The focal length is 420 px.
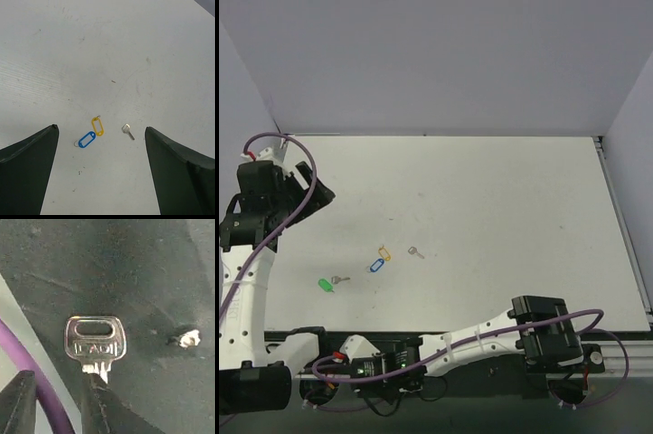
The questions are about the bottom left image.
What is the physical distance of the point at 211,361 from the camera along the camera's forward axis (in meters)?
0.18

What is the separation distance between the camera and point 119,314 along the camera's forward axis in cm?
17.2

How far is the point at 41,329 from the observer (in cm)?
18.0

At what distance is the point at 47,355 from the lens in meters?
0.19

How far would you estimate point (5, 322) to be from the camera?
18.2 cm

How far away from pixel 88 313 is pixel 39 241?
35 mm

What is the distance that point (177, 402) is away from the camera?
18.8cm

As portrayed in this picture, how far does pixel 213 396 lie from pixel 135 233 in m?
0.08

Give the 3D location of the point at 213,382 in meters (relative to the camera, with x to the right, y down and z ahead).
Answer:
(0.045, 0.024, 0.182)

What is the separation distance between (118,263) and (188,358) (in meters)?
0.05

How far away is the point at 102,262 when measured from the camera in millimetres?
163

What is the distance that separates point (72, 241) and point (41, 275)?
0.02 meters

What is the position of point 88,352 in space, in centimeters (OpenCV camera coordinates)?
(-0.9, 1.1, 18.0)

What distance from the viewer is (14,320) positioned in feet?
0.59

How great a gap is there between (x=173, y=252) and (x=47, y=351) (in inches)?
2.74

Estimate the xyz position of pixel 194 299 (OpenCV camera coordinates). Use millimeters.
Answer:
(34, -11, 166)

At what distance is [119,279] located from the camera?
0.543ft

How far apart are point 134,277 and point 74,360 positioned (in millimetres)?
47
